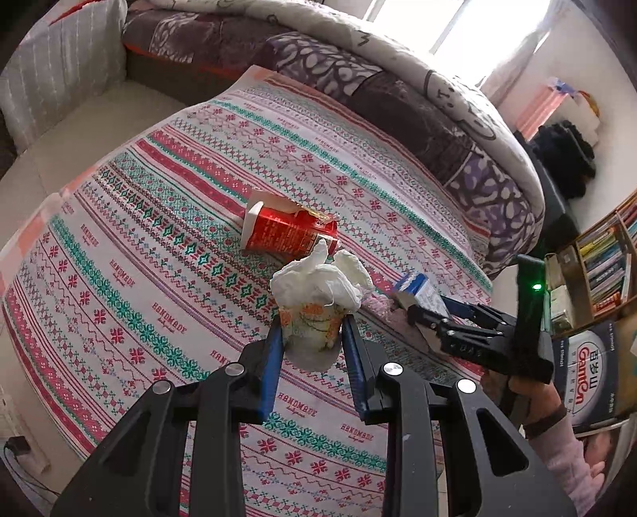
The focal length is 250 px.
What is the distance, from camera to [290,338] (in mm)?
111

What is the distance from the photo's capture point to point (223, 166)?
0.277 m

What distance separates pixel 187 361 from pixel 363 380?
0.173 metres

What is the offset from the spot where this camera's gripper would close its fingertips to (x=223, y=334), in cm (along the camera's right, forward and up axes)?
(-8.1, 7.2, -2.9)

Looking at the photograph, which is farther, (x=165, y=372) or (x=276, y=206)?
(x=276, y=206)

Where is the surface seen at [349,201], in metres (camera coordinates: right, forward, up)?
(0.047, 0.314, 0.082)

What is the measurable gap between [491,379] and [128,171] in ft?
1.590

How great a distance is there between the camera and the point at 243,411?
6.3 centimetres

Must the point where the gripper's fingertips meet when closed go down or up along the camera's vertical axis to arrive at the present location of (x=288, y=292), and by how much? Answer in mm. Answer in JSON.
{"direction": "up", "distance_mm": 22}

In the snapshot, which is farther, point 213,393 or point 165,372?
point 165,372

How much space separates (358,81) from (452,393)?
0.537 metres

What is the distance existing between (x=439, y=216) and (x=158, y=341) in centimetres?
42.9

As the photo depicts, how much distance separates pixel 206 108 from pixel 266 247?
27.6cm

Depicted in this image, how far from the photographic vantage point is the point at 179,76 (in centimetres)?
55.7

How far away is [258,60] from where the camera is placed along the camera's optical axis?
41.8 centimetres

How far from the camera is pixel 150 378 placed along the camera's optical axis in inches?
6.41

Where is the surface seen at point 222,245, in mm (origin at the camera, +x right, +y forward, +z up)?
(-93, 236, 18)

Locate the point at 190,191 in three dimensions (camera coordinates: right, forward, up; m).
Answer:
(-0.143, 0.249, 0.084)

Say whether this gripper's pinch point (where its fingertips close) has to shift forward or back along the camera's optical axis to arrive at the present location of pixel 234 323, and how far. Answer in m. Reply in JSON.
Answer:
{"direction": "forward", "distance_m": 0.080}

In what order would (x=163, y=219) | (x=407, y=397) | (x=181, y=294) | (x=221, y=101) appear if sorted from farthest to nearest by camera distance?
(x=221, y=101)
(x=163, y=219)
(x=181, y=294)
(x=407, y=397)

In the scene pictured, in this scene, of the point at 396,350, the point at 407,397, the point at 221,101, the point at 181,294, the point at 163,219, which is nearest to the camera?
the point at 407,397

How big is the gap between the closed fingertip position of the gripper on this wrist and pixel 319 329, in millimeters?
19

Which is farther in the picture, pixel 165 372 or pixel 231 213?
pixel 231 213

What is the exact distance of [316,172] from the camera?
31.2 centimetres

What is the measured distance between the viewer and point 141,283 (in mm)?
192

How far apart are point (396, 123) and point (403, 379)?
48.8cm

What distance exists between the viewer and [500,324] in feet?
0.682
